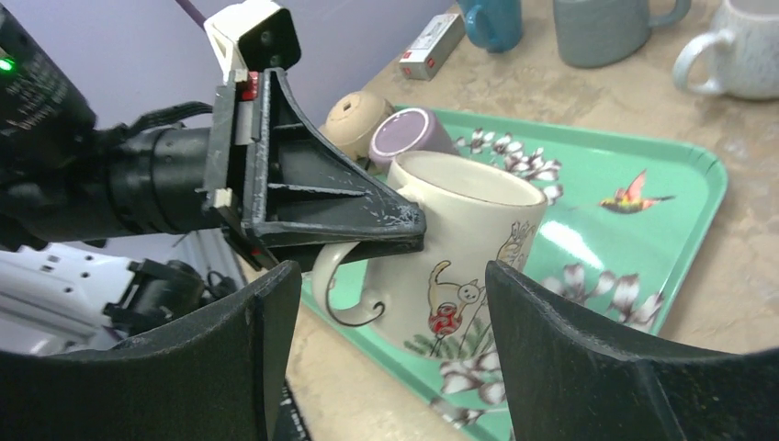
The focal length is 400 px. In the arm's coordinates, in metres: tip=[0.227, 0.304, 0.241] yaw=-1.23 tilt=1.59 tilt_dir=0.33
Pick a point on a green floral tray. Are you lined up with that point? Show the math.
Green floral tray: at (634, 188)
Where the gripper would land if lowered vertically: (537, 414)
Error right in the image: about 0.129 m
Error up in the image: about 0.174 m
Image right, in the arm's axes = (cos(yaw), sin(yaw)) = (cos(-1.23), sin(-1.23)) = (0.334, -0.942)
Image up, in the arm's axes = (-sin(yaw), cos(yaw)) = (0.942, 0.334)
Move = error right * image right + error up * image up = 0.129 * (0.334, -0.942) + 0.174 * (0.942, 0.334) = (0.207, -0.063) m
New position = tip + move = (0.227, 0.304) + (0.207, -0.063) = (0.434, 0.241) m
Length of the move = sqrt(0.207^2 + (-0.063)^2) = 0.216 m
Lined up (within 0.02 m)? 0.216 >= 0.02, so no
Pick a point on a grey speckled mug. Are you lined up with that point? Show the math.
Grey speckled mug: at (602, 27)
Where the gripper would land if lowered vertically: (537, 414)
Error right in the image: about 0.165 m
Error up in the image: about 0.354 m
Image right, in the arm's axes = (cos(yaw), sin(yaw)) = (cos(-1.23), sin(-1.23)) = (0.334, -0.942)
Image up, in the arm's axes = (-sin(yaw), cos(yaw)) = (0.942, 0.334)
Move = error right * image right + error up * image up = 0.165 * (0.334, -0.942) + 0.354 * (0.942, 0.334) = (0.389, -0.037) m
New position = tip + move = (0.227, 0.304) + (0.389, -0.037) = (0.616, 0.267) m
Length of the move = sqrt(0.389^2 + (-0.037)^2) = 0.391 m
Lined up (within 0.02 m)? 0.391 >= 0.02, so no
